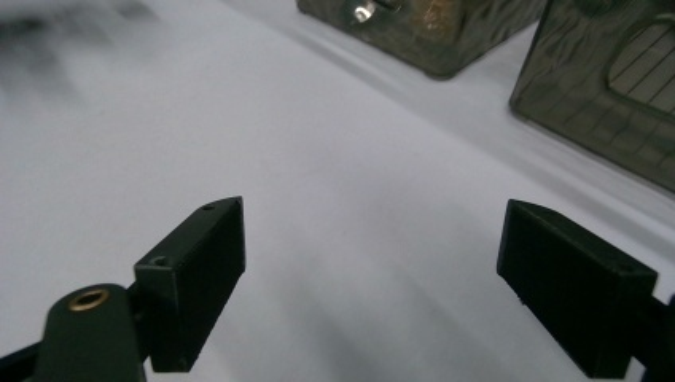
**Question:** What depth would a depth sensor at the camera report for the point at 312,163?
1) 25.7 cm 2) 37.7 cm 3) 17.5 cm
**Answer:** 3) 17.5 cm

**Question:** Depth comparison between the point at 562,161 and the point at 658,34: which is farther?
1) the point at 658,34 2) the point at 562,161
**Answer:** 2) the point at 562,161

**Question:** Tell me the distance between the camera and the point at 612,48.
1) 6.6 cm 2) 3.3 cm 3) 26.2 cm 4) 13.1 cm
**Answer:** 4) 13.1 cm

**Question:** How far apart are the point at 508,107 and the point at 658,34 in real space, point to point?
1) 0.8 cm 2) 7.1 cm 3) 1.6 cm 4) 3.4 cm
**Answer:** 2) 7.1 cm

